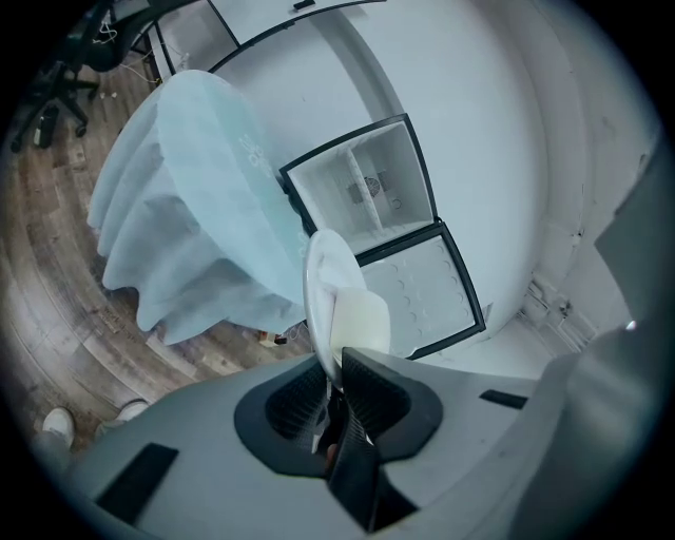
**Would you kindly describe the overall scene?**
This is a fisheye view of a room with a wood-look floor and white walls. A pale blue cloth hangs in folds on the left, next to an open white compartment with black edging. In the foreground, a dark gripper is close to a pale, rounded object.

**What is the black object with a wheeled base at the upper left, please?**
An office chair

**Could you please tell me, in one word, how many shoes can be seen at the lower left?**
Two

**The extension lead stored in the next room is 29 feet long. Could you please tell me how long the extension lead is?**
29 feet

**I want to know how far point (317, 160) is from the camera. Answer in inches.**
18.6 inches.

